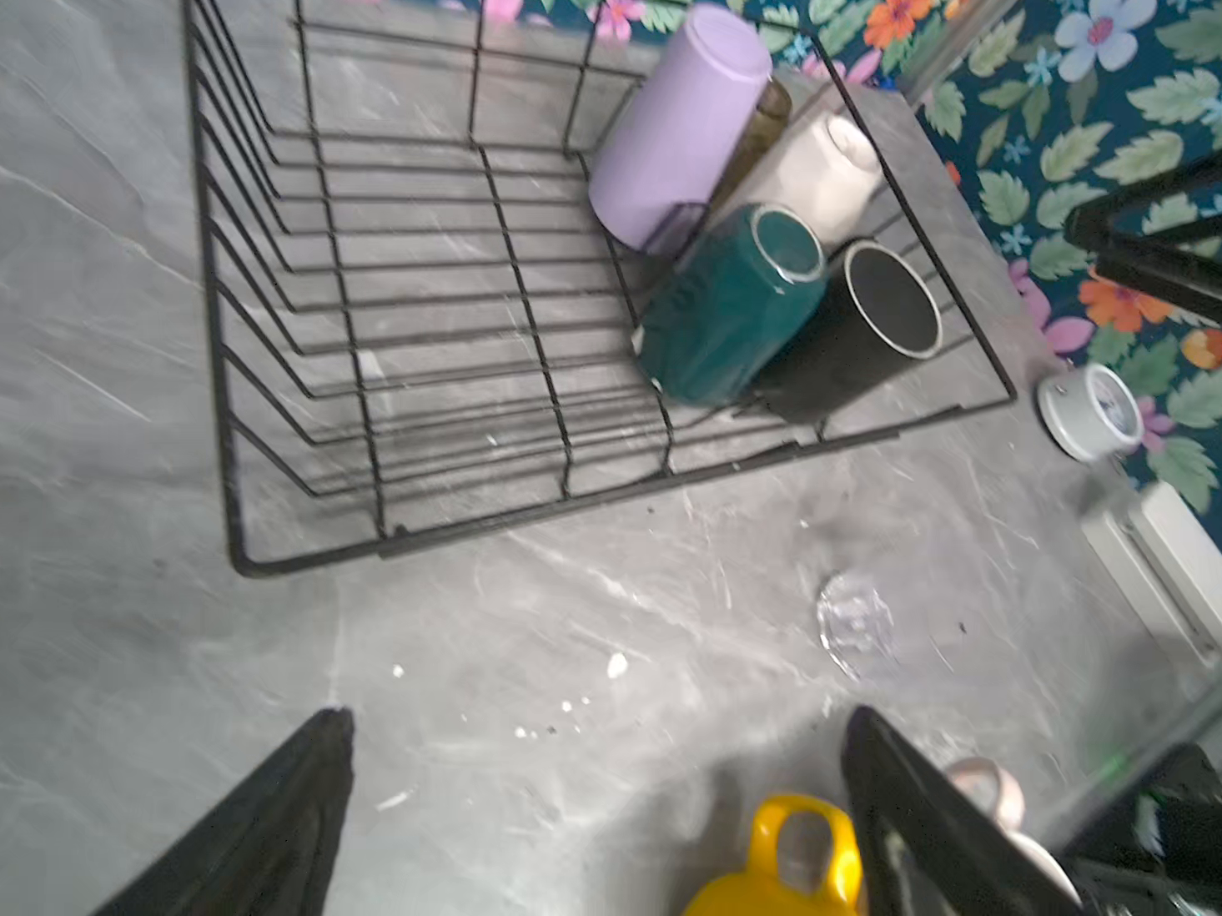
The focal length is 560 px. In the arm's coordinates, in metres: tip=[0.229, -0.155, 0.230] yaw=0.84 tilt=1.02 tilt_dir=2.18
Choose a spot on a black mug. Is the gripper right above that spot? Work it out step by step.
Black mug: at (875, 329)
Spot straight below the gripper: (436, 755)
Error right in the picture: about 0.205 m
Error up in the picture: about 0.200 m
Picture right, in the arm's axes = (cos(yaw), sin(yaw)) = (cos(0.84), sin(0.84)) = (0.667, 0.745)
Picture up, in the arm's axes = (-sin(yaw), cos(yaw)) = (-0.745, 0.667)
Move = error right * picture right + error up * picture up = 0.205 * (0.667, 0.745) + 0.200 * (-0.745, 0.667) = (-0.012, 0.286) m
Goal = tip + move = (0.229, -0.155) + (-0.012, 0.286) = (0.217, 0.131) m
Distance to move = sqrt((-0.012)^2 + 0.286^2) = 0.286 m
Lined up (within 0.02 m)? 0.286 >= 0.02, so no
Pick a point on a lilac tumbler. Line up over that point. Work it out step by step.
Lilac tumbler: at (669, 149)
Spot straight below the gripper: (436, 755)
Error right in the picture: about 0.088 m
Error up in the picture: about 0.315 m
Picture right, in the arm's axes = (cos(yaw), sin(yaw)) = (cos(0.84), sin(0.84)) = (0.667, 0.745)
Picture up, in the arm's axes = (-sin(yaw), cos(yaw)) = (-0.745, 0.667)
Move = error right * picture right + error up * picture up = 0.088 * (0.667, 0.745) + 0.315 * (-0.745, 0.667) = (-0.176, 0.276) m
Goal = tip + move = (0.229, -0.155) + (-0.176, 0.276) = (0.053, 0.121) m
Distance to move = sqrt((-0.176)^2 + 0.276^2) = 0.327 m
Already lined up (within 0.02 m)? 0.327 >= 0.02, so no
